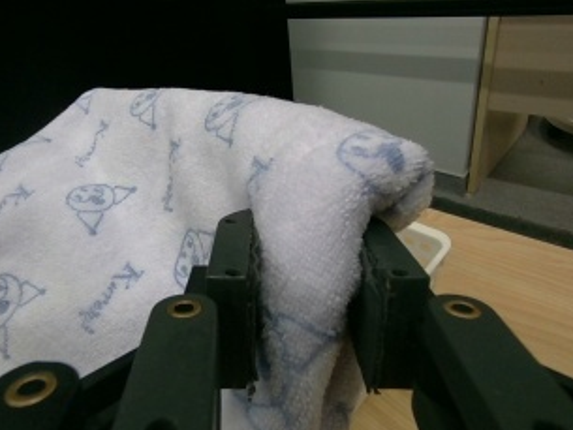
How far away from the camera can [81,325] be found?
0.123 meters

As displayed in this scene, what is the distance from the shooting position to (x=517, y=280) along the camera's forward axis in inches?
15.59

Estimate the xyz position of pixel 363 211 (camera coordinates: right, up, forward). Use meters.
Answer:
(0.016, 0.001, 0.089)

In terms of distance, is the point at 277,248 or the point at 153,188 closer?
the point at 277,248

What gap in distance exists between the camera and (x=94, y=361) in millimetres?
118

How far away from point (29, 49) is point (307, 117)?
2.954 ft

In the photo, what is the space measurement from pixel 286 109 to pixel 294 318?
65 millimetres

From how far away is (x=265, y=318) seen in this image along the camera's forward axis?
89 millimetres

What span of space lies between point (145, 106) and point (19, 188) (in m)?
0.062

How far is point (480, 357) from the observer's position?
60 mm

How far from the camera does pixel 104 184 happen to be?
162 mm

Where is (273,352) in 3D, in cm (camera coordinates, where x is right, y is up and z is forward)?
(-0.3, -3.0, 8.7)

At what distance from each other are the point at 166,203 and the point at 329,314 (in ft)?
0.286

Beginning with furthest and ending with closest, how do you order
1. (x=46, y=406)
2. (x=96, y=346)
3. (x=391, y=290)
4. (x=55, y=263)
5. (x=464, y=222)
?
1. (x=464, y=222)
2. (x=55, y=263)
3. (x=96, y=346)
4. (x=391, y=290)
5. (x=46, y=406)

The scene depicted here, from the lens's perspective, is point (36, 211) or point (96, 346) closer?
point (96, 346)

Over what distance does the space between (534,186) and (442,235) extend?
1332mm

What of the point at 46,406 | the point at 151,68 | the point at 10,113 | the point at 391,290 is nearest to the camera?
the point at 46,406

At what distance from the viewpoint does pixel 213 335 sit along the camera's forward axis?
0.203 ft

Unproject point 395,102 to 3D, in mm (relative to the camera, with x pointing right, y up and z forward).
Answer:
(376, 393, 1448)

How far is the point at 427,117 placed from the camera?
4.632 ft

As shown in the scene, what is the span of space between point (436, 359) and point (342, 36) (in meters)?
1.505

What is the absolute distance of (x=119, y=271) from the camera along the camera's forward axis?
13.1 cm

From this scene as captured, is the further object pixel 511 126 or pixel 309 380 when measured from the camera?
pixel 511 126
